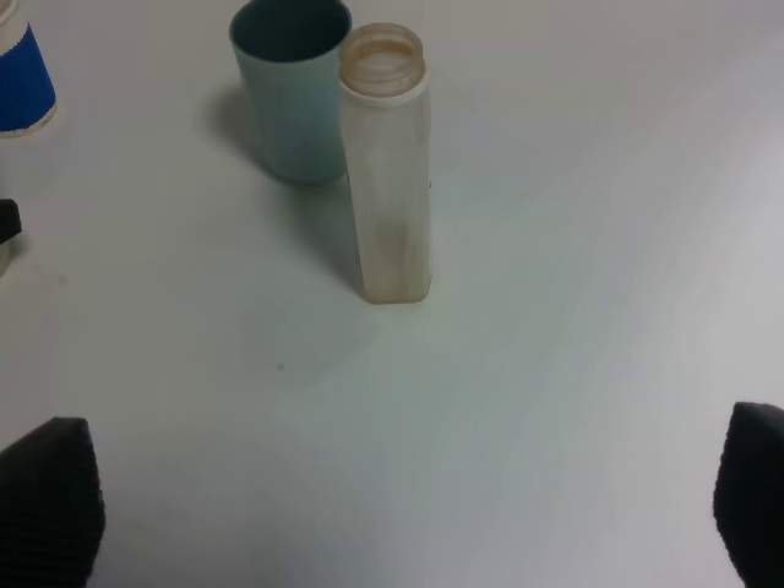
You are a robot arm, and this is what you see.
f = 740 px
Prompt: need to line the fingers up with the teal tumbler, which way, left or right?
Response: Left.

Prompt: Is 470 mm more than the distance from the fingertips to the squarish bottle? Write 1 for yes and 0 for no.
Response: 1

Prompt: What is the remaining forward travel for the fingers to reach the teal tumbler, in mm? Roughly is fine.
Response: 322 mm.

